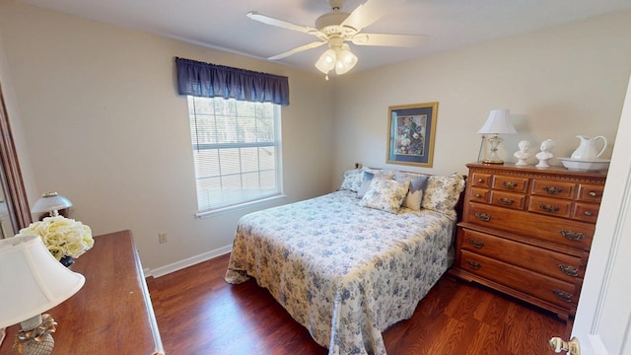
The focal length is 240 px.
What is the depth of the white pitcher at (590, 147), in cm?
171.4
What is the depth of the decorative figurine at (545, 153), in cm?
194.2
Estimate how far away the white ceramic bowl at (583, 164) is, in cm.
170.6
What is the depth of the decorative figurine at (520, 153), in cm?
204.7
